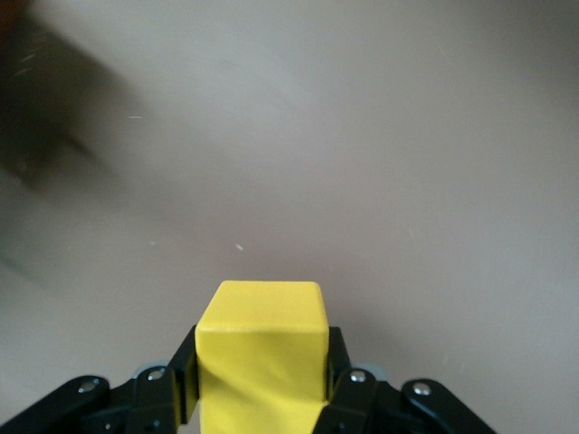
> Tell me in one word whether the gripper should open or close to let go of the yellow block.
Open
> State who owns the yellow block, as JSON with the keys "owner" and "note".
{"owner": null, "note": "The photo can't show who owns it."}
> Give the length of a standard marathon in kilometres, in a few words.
About 42.2 kilometres
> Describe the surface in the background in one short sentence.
It is a plain, greyish surface with a few tiny pale specks.
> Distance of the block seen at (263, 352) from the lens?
Maybe 13.3 cm.
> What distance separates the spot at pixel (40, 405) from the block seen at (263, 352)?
approx 7.0 cm
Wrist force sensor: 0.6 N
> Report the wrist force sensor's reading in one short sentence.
The wrist force sensor reads 0.6 N.
